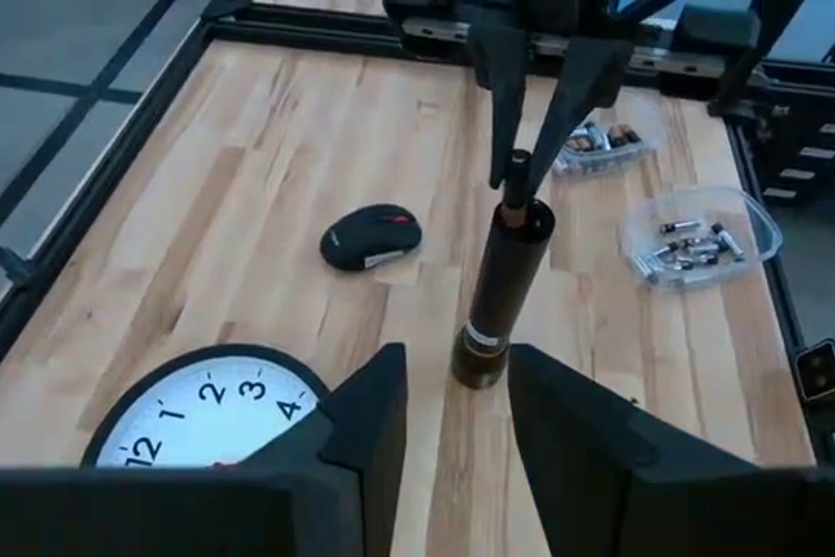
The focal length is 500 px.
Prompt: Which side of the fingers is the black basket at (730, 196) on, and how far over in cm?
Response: Black basket not found.

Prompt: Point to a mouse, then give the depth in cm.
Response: (370, 237), 52.1 cm

